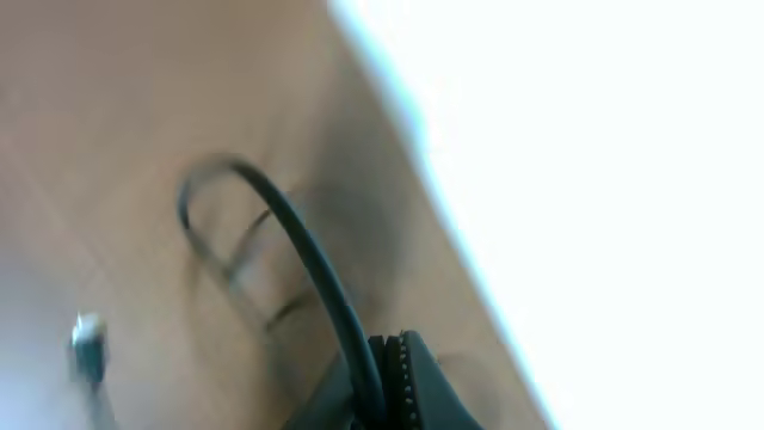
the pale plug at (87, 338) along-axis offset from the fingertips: 134 mm
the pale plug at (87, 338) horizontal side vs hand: Left
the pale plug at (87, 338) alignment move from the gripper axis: Left: 209 mm, down: 125 mm
